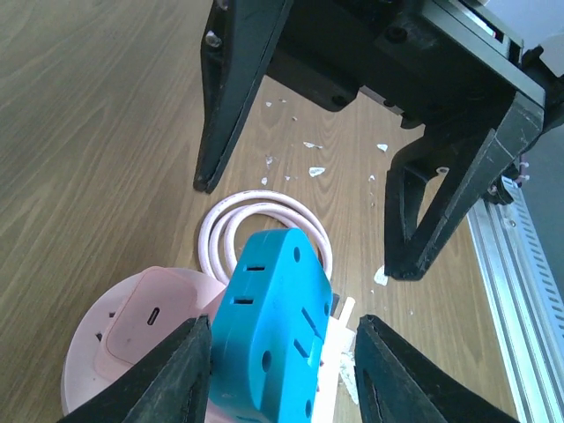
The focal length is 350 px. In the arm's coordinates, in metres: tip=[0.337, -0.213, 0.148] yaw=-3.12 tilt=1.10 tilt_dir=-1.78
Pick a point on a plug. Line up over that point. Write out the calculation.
Plug: pixel (273, 326)
Spot straight below the gripper: (273, 345)
Offset right in the image ≈ 0.000 m
Offset up in the image ≈ 0.005 m
Image right, in the arm's axes = (cos(yaw), sin(yaw)) = (cos(-3.12), sin(-3.12)) = (-1.000, -0.022)
Image up, in the arm's axes = (-sin(yaw), cos(yaw)) = (0.022, -1.000)
Move = offset right · image right + offset up · image up = 0.000 · (-1.000, -0.022) + 0.005 · (0.022, -1.000) = (0.000, -0.005) m
New position = tip + move = (0.337, -0.213) + (0.000, -0.005) = (0.337, -0.218) m
Distance to move = √(0.000² + (-0.005)²) = 0.005 m
Lined up before moving (within 0.02 m)? 0.005 < 0.02, so yes
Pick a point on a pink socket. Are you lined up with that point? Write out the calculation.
Pink socket: pixel (132, 326)
Spot straight below the gripper: (273, 345)
Offset right in the image ≈ -0.039 m
Offset up in the image ≈ 0.017 m
Image right, in the arm's axes = (cos(yaw), sin(yaw)) = (cos(-3.12), sin(-3.12)) = (-1.000, -0.022)
Image up, in the arm's axes = (-sin(yaw), cos(yaw)) = (0.022, -1.000)
Move = offset right · image right + offset up · image up = -0.039 · (-1.000, -0.022) + 0.017 · (0.022, -1.000) = (0.039, -0.016) m
New position = tip + move = (0.337, -0.213) + (0.039, -0.016) = (0.376, -0.229) m
Distance to move = √(0.039² + (-0.016)²) = 0.042 m
Lined up (within 0.02 m)? 0.042 ≥ 0.02, so no
